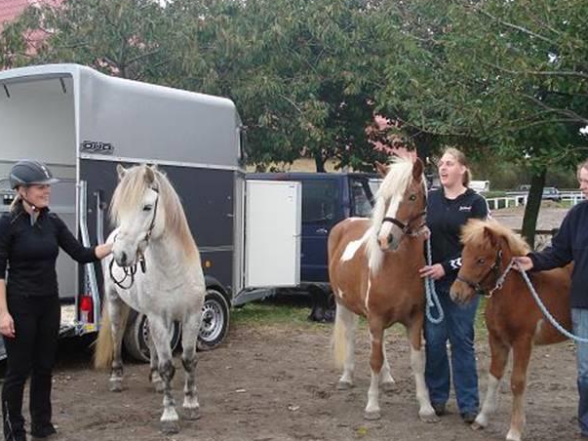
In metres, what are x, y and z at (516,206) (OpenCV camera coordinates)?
(11.25, -0.71, 36.68)

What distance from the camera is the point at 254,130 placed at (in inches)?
522

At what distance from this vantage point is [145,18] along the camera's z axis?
1270cm

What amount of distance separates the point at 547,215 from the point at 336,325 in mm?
25038

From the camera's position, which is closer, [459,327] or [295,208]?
[459,327]

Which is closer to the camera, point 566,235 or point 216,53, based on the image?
point 566,235

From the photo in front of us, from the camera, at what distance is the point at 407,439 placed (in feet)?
16.1

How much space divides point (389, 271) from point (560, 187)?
55.2 meters

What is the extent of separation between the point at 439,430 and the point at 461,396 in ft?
1.11

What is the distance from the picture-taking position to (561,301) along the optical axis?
4770 millimetres

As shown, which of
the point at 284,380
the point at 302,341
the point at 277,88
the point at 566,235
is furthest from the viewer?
the point at 277,88

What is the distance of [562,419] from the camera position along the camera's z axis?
209 inches

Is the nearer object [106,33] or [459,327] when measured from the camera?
[459,327]

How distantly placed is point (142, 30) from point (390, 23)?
14.0 feet

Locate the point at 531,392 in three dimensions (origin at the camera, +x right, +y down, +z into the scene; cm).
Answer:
(202, 146, 613)

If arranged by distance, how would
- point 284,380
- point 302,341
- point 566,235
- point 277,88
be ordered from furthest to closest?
point 277,88 → point 302,341 → point 284,380 → point 566,235

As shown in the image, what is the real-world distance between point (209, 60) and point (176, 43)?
64 cm

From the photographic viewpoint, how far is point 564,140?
37.9 ft

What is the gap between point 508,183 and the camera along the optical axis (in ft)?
186

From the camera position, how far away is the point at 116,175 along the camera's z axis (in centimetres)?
679

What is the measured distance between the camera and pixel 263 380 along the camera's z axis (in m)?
6.71

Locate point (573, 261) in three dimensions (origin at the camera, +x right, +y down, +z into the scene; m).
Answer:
(1.80, 0.27, 4.66)

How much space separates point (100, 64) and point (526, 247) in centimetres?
1011
